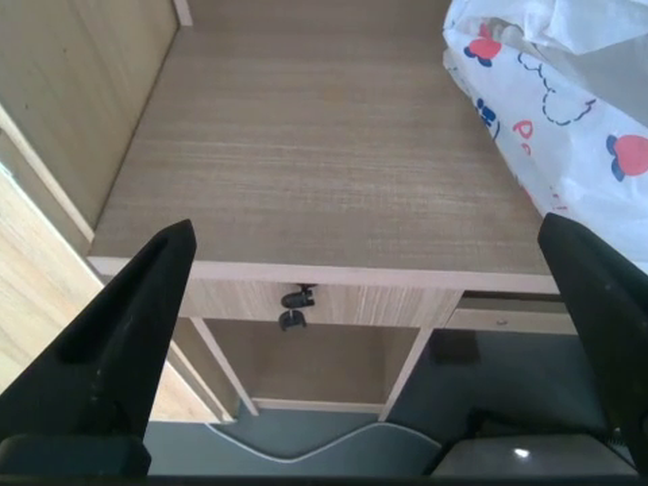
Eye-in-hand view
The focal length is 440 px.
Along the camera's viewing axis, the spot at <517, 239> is 36.4 centimeters out.
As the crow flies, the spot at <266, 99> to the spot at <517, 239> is 27.8 centimeters.
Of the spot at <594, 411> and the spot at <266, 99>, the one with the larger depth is the spot at <594, 411>.
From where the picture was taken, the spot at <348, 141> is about 42.3 centimeters away.
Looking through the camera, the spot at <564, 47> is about 46.4 centimeters away.
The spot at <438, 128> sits 43.5 centimeters from the camera.
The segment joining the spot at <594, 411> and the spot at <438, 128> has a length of 85.8 centimeters.
